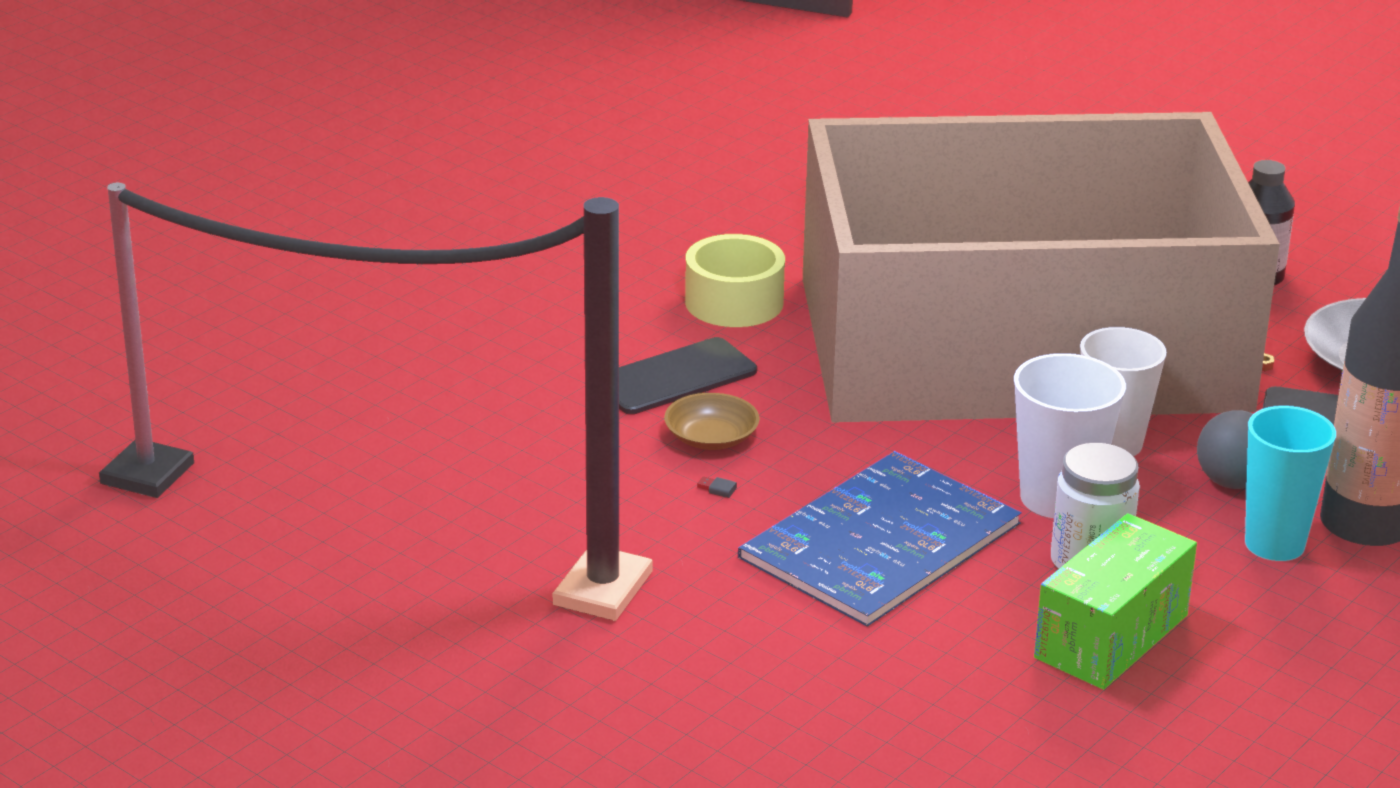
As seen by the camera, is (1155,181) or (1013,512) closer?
(1013,512)

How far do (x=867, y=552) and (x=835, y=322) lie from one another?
9.40 inches

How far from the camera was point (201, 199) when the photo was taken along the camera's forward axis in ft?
9.082

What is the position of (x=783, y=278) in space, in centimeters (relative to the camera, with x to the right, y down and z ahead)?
(7.8, -10.8, 258.0)

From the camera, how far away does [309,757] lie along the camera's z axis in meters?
2.020

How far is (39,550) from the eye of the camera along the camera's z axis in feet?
7.351

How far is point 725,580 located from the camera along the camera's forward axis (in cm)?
221.8

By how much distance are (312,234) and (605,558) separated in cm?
68.0

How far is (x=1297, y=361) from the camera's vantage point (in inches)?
99.46

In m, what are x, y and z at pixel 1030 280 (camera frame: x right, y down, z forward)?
(0.284, -0.098, 2.363)

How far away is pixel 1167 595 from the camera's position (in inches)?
84.17

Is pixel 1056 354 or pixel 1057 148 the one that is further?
pixel 1057 148

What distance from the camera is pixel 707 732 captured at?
2052 mm

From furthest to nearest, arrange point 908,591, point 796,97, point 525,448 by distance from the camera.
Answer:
point 796,97 > point 525,448 > point 908,591

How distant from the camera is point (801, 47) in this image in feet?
10.179

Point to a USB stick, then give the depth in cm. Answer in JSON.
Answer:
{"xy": [718, 486], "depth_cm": 232.1}

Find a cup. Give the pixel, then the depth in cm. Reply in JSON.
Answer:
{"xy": [1061, 418], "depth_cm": 223.5}

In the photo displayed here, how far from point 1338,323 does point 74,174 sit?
4.163ft

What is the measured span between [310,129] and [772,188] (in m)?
0.501
